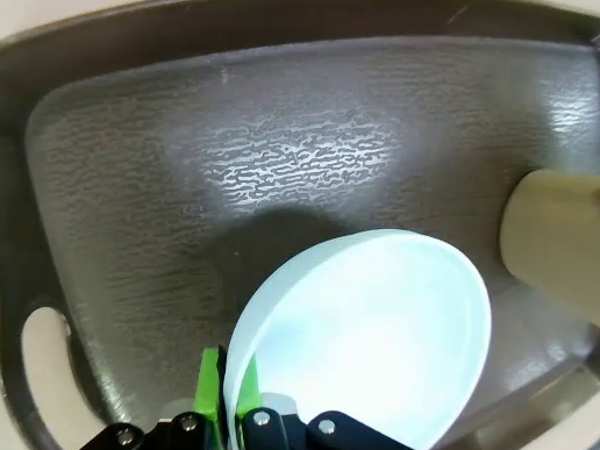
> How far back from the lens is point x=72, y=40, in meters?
Maybe 0.120 m.
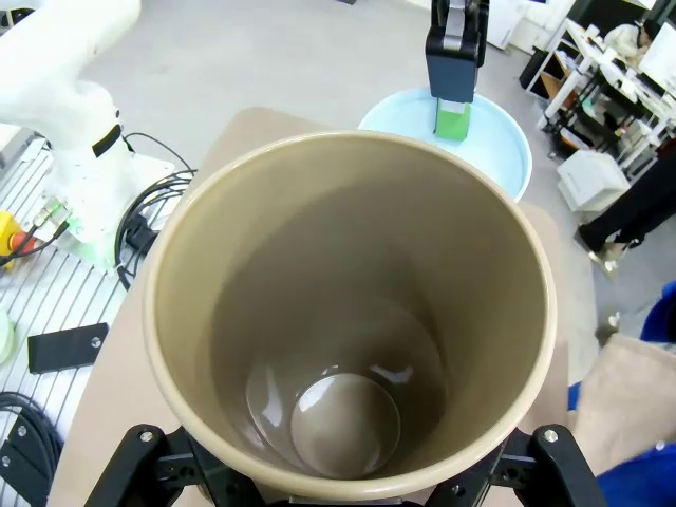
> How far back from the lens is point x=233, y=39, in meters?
Maybe 2.112 m.
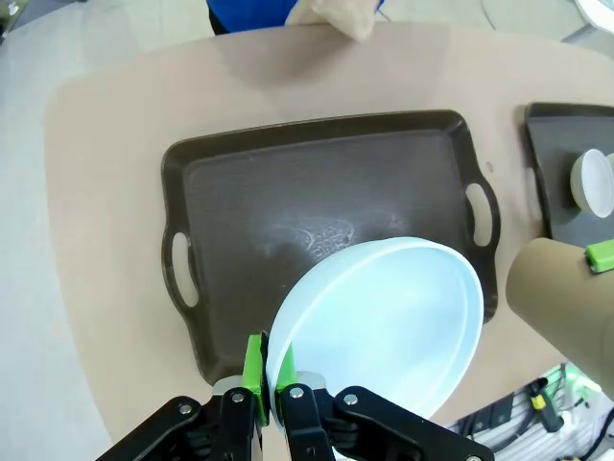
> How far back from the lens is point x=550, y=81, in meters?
Maybe 0.474 m.
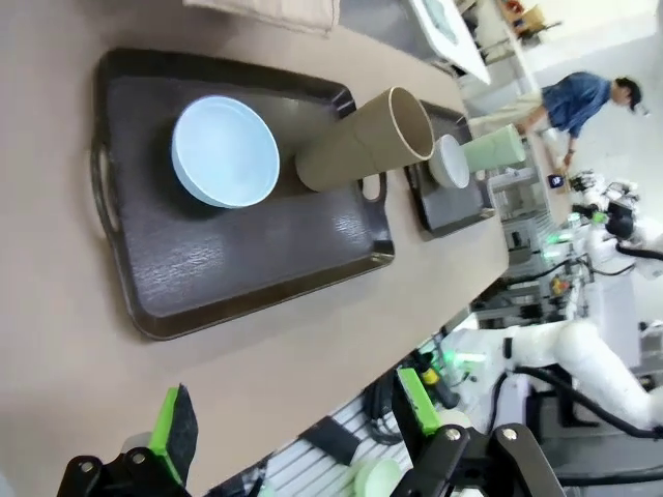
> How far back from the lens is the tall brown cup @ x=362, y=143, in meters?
Maybe 0.384 m.
